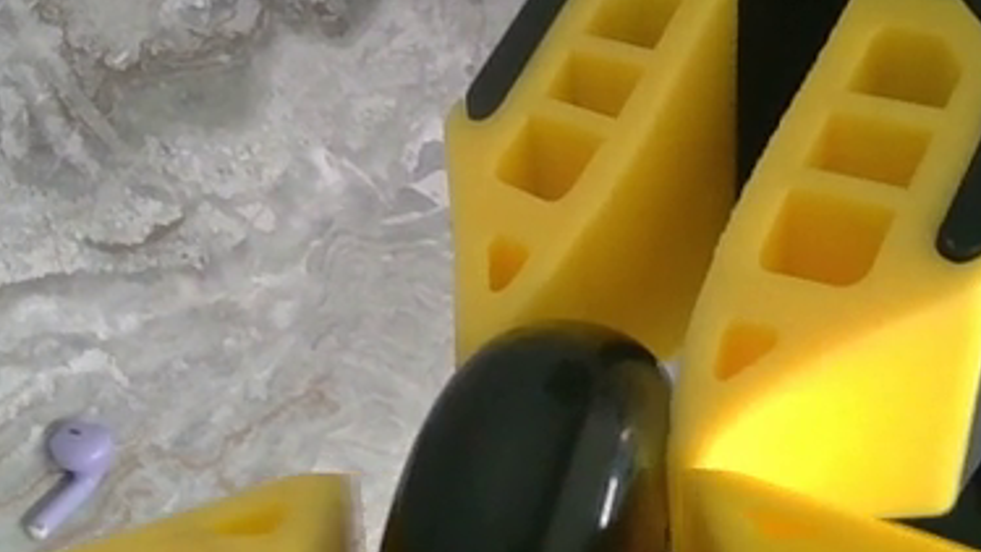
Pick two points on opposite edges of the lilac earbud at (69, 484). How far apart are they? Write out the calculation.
True size ≈ 3.1 cm
Edges: (56, 533), (87, 419)
Apparent size = sqrt((87 - 56)^2 + (533 - 419)^2) = 118 px
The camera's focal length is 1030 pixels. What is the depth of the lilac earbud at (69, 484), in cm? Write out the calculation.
Depth = focal length * true size / apparent size = 1030 * 3.1 / 118 = 27.1 cm
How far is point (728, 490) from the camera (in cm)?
8.2
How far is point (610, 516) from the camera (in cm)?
7.9
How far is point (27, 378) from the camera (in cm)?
29.2
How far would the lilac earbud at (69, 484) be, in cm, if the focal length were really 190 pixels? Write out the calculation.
Depth = focal length * true size / apparent size = 190 * 3.1 / 118 = 5.0 cm
